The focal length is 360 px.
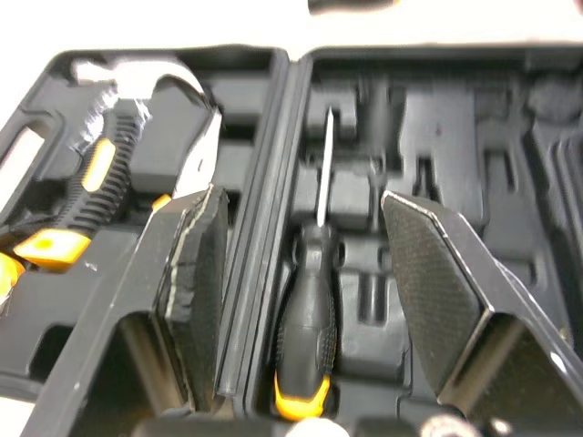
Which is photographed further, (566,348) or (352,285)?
(352,285)

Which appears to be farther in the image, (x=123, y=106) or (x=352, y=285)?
(x=123, y=106)

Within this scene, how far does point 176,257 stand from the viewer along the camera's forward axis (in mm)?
62

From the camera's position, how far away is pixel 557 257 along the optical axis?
16.8 centimetres

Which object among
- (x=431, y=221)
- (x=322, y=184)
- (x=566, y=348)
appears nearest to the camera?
(x=566, y=348)

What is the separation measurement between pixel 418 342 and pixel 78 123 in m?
0.26

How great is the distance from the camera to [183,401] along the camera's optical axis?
66 millimetres

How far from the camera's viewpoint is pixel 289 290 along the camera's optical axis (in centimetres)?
17.1

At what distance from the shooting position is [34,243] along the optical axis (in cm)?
20.1

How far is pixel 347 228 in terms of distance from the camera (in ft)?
0.61

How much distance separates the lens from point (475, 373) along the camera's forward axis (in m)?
0.06

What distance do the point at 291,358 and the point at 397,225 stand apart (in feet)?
0.27

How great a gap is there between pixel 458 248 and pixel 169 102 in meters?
0.23

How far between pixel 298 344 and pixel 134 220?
13.2 cm

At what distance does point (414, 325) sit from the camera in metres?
0.08

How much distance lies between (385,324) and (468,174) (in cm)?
9.2

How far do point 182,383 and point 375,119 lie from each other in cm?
19.1

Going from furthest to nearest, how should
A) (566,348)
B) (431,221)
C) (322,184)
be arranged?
(322,184) → (431,221) → (566,348)

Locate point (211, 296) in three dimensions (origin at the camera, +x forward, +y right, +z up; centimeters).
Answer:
(7.1, -1.6, -1.6)

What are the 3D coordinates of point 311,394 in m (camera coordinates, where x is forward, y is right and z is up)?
(0.140, 0.008, -0.070)

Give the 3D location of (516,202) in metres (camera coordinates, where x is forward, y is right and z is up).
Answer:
(0.177, 0.112, 0.007)

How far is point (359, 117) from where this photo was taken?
22.0 cm

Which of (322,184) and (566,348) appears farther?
(322,184)
